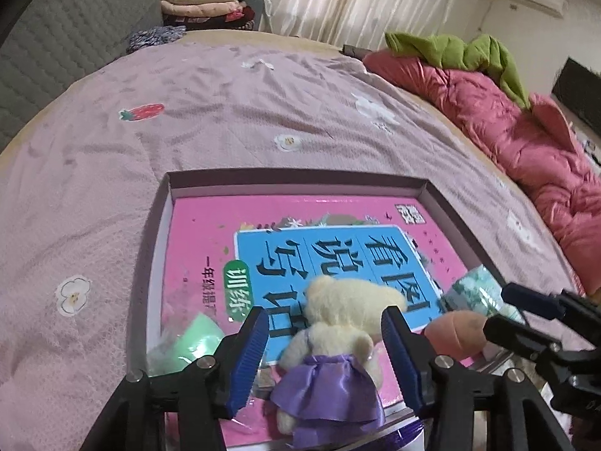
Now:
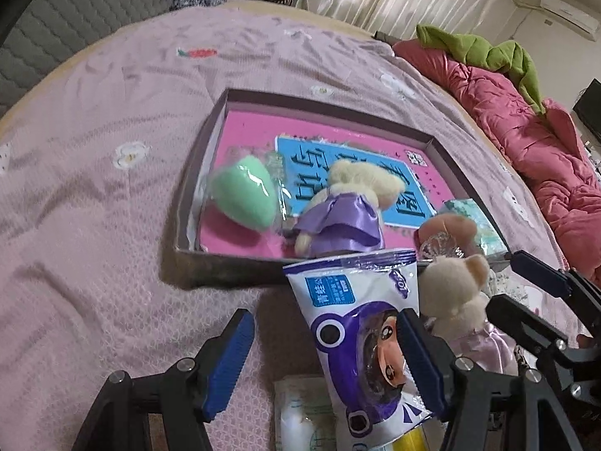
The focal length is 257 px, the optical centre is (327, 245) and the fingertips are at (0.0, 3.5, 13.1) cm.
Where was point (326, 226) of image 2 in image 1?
[309, 416]
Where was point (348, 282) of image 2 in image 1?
out of view
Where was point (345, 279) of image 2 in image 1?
out of view
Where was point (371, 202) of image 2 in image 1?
[363, 357]
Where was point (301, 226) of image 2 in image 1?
[280, 402]
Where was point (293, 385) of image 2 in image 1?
out of view
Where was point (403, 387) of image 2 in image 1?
out of view
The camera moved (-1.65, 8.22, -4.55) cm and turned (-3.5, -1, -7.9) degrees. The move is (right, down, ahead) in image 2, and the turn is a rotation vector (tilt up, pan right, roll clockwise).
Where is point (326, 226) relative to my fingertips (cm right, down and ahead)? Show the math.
Same point in image 1: (309, 416)
Lens distortion: too large to triangulate
Estimated depth ≈ 15.0 cm
Right of the camera = (x − centre x) × depth ÷ focal length = (326 − 327) × 15.0 ÷ 257 = -0.1 cm
Down from the camera = (y − centre y) × depth ÷ focal length = (226 − 245) × 15.0 ÷ 257 = -1.1 cm
From the fingertips = (right, down, depth) − fingertips = (-0.1, -1.1, 15.0) − (0.0, 3.5, 13.1) = (-0.1, -4.6, 1.9) cm
Between the fingers? no
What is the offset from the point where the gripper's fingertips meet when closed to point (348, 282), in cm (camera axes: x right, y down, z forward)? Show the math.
Same point in image 1: out of view, so can't triangulate
Estimated depth ≈ 12.6 cm
Right of the camera = (x − centre x) × depth ÷ focal length = (348 − 327) × 12.6 ÷ 257 = 1.0 cm
Down from the camera = (y − centre y) × depth ÷ focal length = (282 − 245) × 12.6 ÷ 257 = 1.8 cm
From the fingertips = (right, down, depth) − fingertips = (1.0, 1.8, 12.6) − (0.0, 3.5, 13.1) = (1.0, -1.7, -0.5) cm
Between the fingers? maybe
